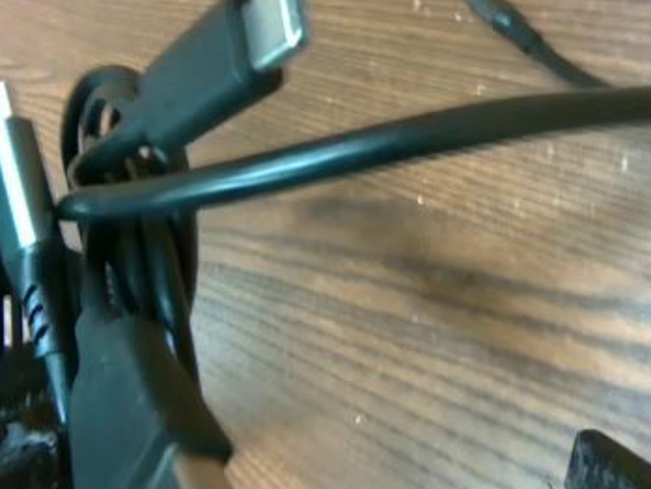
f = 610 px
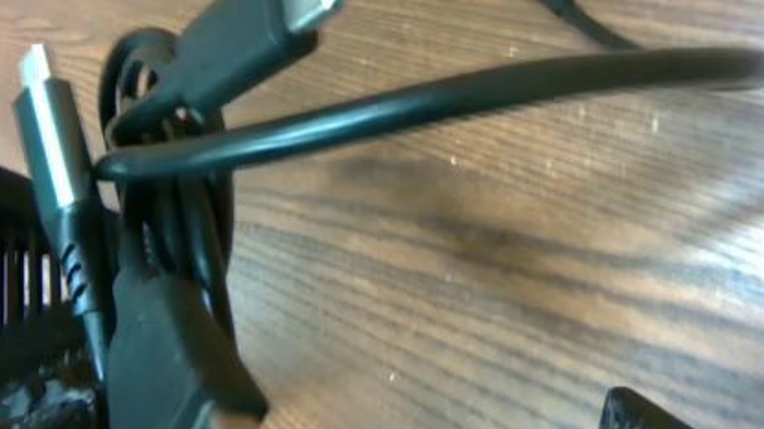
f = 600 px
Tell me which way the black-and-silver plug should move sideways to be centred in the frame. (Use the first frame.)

Right

